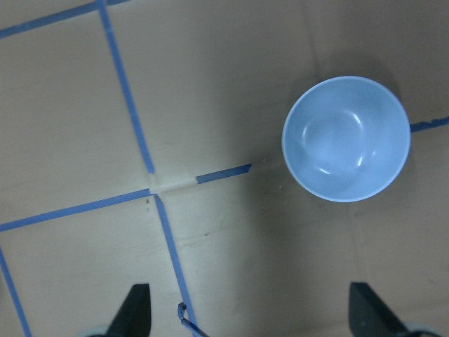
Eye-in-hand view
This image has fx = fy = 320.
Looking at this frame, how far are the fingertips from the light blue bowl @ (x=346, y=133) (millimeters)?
about 291 millimeters
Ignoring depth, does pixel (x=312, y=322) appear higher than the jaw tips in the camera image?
no
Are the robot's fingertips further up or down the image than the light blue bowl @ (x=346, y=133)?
down
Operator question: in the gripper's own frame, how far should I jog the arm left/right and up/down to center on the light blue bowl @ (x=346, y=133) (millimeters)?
right by 135 millimeters / up by 77 millimeters
